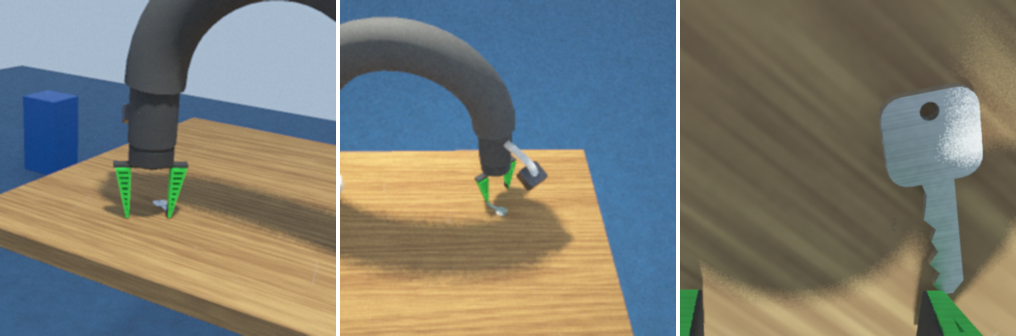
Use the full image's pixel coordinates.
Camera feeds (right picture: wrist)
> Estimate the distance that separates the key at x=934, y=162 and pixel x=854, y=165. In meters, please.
0.017 m.
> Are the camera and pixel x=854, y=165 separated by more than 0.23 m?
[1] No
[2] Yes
[1] No
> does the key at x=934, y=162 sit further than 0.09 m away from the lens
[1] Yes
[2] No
[1] Yes
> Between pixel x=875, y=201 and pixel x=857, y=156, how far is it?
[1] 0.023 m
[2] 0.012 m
[2] 0.012 m
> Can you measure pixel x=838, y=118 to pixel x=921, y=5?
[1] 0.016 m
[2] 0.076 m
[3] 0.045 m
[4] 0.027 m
[4] 0.027 m
